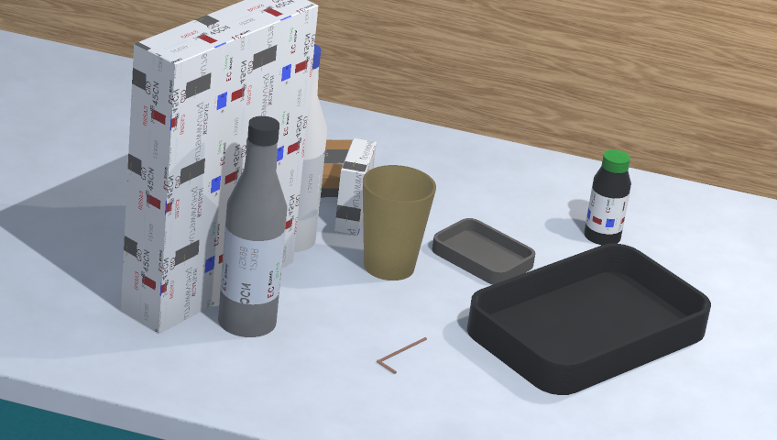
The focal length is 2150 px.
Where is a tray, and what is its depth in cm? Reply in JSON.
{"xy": [483, 250], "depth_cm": 236.2}
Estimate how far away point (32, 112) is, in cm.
252.9
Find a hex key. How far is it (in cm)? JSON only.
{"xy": [397, 352], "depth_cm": 217.6}
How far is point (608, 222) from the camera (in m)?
2.390
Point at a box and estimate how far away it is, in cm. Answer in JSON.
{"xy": [207, 146], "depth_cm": 210.0}
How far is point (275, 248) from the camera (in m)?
2.132
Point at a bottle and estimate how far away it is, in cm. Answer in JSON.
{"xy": [608, 199], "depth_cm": 237.5}
